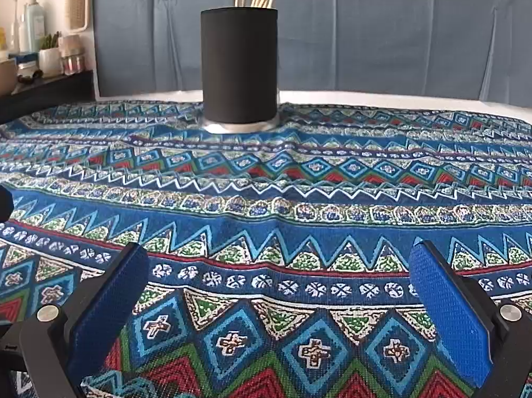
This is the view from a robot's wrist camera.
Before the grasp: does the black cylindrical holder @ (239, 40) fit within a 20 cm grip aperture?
yes
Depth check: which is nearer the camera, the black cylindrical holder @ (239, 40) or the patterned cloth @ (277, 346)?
patterned cloth
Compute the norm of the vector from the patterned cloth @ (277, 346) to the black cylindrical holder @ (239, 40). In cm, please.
35.5
